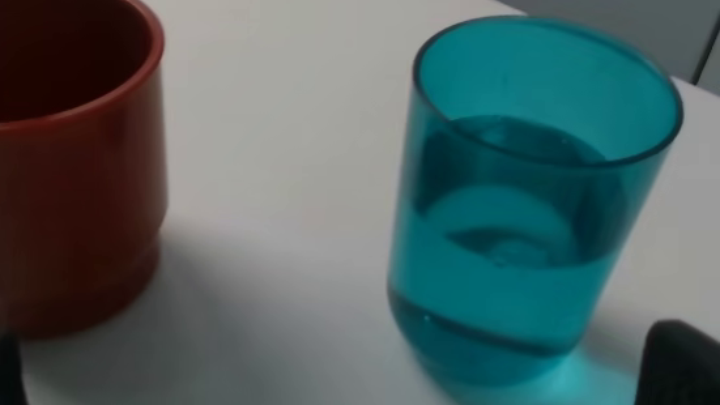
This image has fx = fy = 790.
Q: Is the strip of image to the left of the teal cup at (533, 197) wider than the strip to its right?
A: yes
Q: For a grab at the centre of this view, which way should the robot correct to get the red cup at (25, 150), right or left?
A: left
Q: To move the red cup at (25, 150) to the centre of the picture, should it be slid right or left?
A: right
